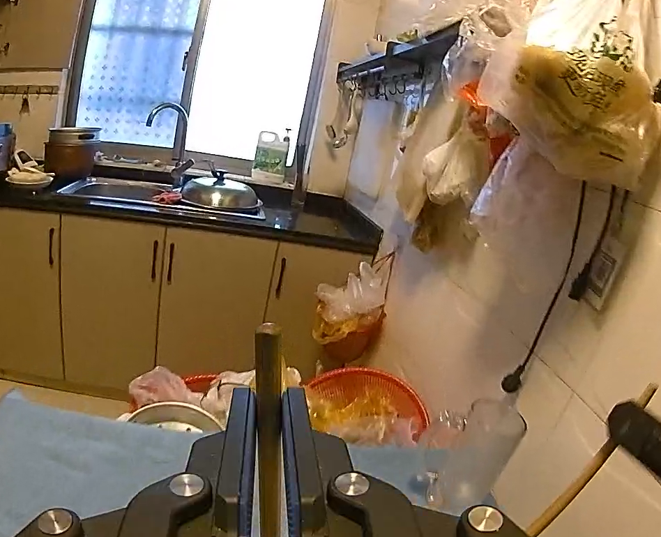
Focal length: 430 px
Prompt: Say the depth of the blue-clothed table near (49, 465). (Unit: inches) Number only.
Response: 14.7

Prompt: Distance from the surface at (460, 339) to the blue-clothed table near (49, 465), in inches? Number only.
Response: 31.9

Prompt: Is the upright wooden chopstick near (268, 361) nearer to the camera than the surface at (134, 525), or the other way round?
Response: surface at (134, 525)

Prompt: Is the surface at (63, 115) less than 100 inches from the camera?
Response: yes

